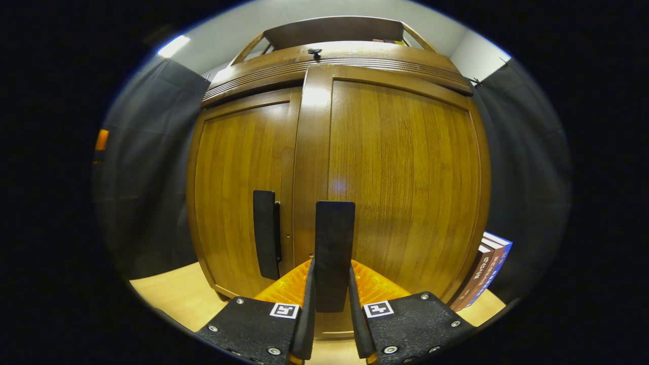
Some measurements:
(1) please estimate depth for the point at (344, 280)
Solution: 120mm
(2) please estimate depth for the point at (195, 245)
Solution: 269mm
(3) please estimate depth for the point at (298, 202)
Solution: 176mm
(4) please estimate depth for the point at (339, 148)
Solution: 182mm
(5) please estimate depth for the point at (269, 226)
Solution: 208mm
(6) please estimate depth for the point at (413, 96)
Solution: 175mm
